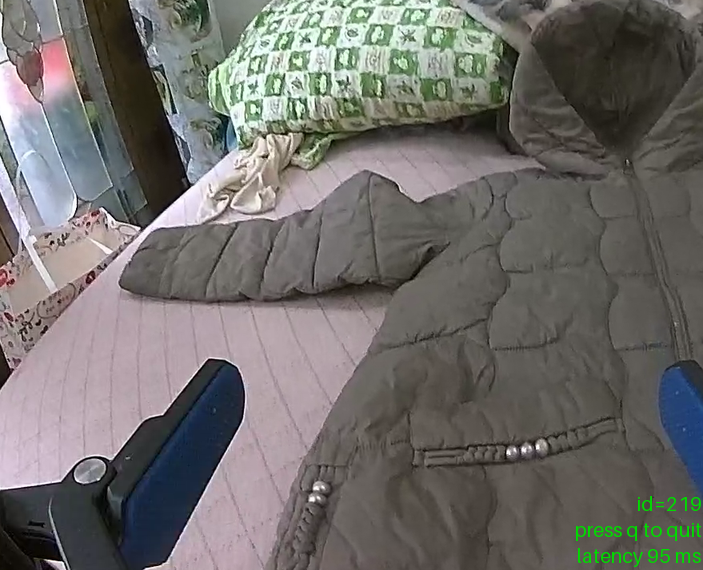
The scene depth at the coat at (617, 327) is 350 mm.
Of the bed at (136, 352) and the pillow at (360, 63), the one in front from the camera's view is the bed.
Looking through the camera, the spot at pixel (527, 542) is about 242 mm away.
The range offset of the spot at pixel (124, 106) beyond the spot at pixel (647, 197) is 553 mm.
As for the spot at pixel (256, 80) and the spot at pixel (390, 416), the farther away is the spot at pixel (256, 80).
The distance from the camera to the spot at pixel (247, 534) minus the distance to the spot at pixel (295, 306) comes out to -202 mm.
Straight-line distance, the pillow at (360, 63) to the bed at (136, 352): 503 mm.
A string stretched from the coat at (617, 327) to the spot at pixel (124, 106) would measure 1125 mm.
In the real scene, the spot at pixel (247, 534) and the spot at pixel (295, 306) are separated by 255 mm, point to point.
